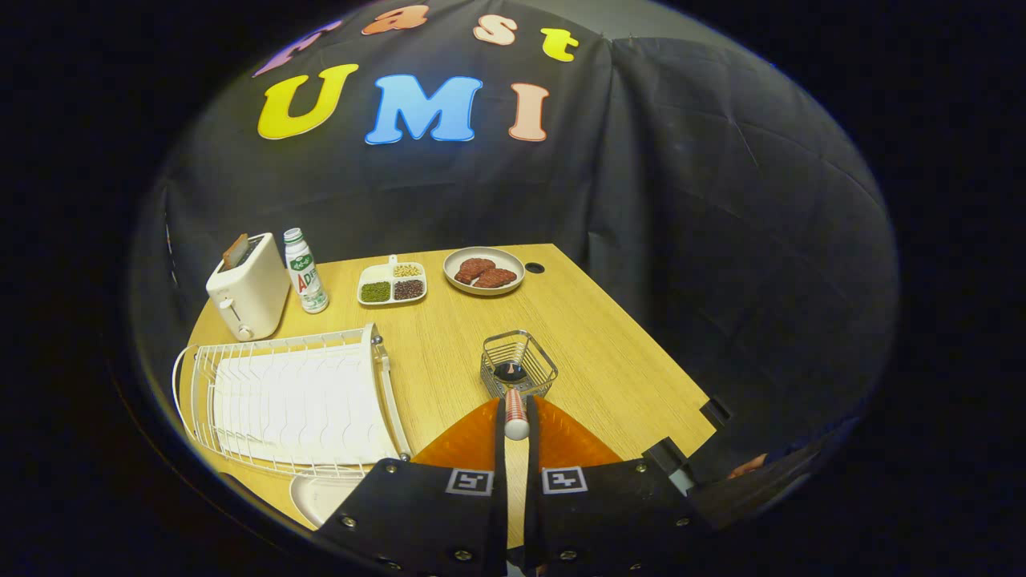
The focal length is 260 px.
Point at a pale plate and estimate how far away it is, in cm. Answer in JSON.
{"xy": [500, 257], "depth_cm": 71.0}
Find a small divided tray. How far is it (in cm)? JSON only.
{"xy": [379, 273], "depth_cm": 56.4}
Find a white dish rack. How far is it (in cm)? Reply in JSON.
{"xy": [322, 427], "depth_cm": 24.4}
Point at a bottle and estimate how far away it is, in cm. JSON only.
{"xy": [304, 275], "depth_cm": 36.1}
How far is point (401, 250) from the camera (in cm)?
82.4
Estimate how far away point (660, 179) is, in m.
0.731
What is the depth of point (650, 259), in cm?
88.4
